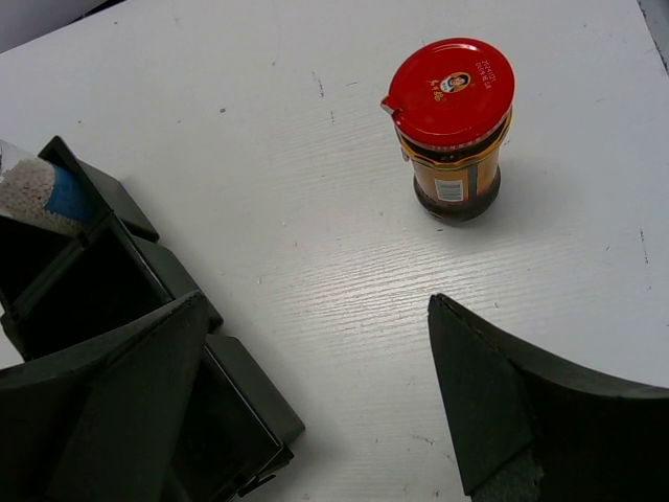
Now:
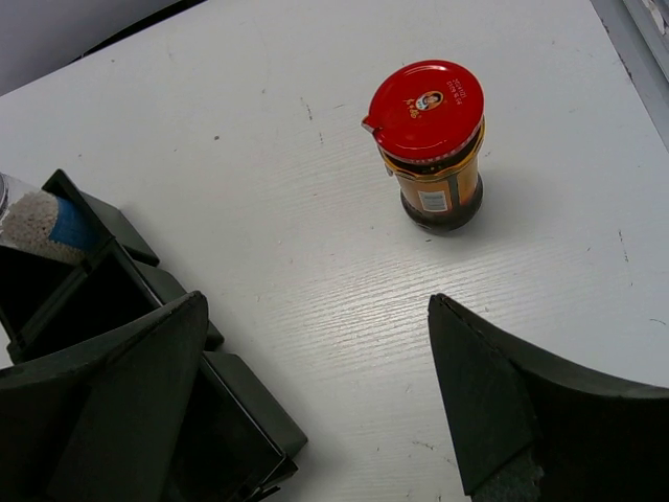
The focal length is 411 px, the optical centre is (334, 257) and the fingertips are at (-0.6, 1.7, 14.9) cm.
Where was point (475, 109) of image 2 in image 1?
[504, 95]
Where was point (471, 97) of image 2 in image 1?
[501, 81]
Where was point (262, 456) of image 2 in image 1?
[260, 446]
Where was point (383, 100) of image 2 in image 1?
[405, 80]
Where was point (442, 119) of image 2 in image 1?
[467, 104]
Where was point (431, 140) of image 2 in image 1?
[454, 126]
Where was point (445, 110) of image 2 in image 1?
[472, 94]
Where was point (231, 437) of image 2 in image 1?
[227, 418]
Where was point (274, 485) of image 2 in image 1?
[270, 474]
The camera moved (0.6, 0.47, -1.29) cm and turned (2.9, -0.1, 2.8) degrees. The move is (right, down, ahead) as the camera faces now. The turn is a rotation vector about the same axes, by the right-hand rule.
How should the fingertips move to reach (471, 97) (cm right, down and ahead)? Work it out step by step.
Same point in image 1: (501, 81)
Lens distortion: small
With the camera's turn undone = (501, 81) rotated by (-2.9, 0.1, -2.8) degrees = (490, 97)
Shift in x = 490 - 471 = 19 px
Pixels from centre = 490 - 334 = 156 px
Depth = (focal length * move right - pixels from centre * move ahead) / shift = (411 * 0.6 - 156 * (-1.29)) / 19 = (246.6 - (-201.24)) / 19 = 447.84 / 19 = 23.6 cm
Right of the camera = (x - centre x) * depth / focal length = (471 - 334) * 23.6 / 411 = 7.9 cm
Down from the camera = (y - centre y) * depth / focal length = (97 - 257) * 23.6 / 411 = -9.2 cm
From the fingertips = (right, down, depth) - fingertips = (7.9, -9.2, 23.6) - (-0.6, 1.7, 14.9) = (8.5, -10.9, 8.7) cm
Between the fingers? no
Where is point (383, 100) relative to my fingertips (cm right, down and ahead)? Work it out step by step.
Same point in image 1: (405, 80)
Lens distortion: small
With the camera's turn undone = (405, 80) rotated by (-2.9, 0.1, -2.8) degrees = (396, 101)
Shift in x = 396 - 383 = 13 px
Pixels from centre = 396 - 334 = 62 px
Depth = (focal length * move right - pixels from centre * move ahead) / shift = (411 * 0.6 - 62 * (-1.29)) / 13 = (246.6 - (-79.98)) / 13 = 326.58 / 13 = 25.1 cm
Right of the camera = (x - centre x) * depth / focal length = (383 - 334) * 25.1 / 411 = 3.0 cm
Down from the camera = (y - centre y) * depth / focal length = (100 - 257) * 25.1 / 411 = -9.6 cm
From the fingertips = (right, down, depth) - fingertips = (3.0, -9.6, 25.1) - (-0.6, 1.7, 14.9) = (3.6, -11.3, 10.2) cm
Between the fingers? no
